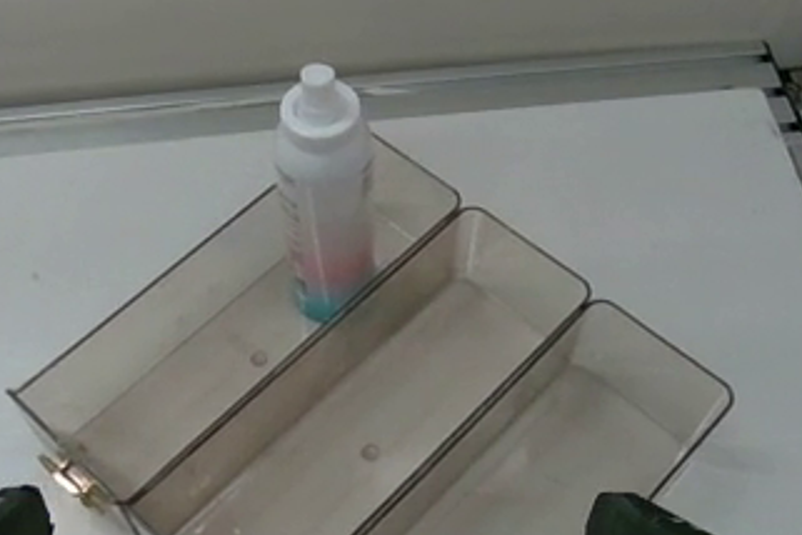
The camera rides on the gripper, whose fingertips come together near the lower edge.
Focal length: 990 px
The axial distance from the jaws to the white bottle @ <323, 138> is 257mm.
Seen from the wrist camera, the white bottle @ <323, 138> is offset from the fingertips by 3mm to the right.
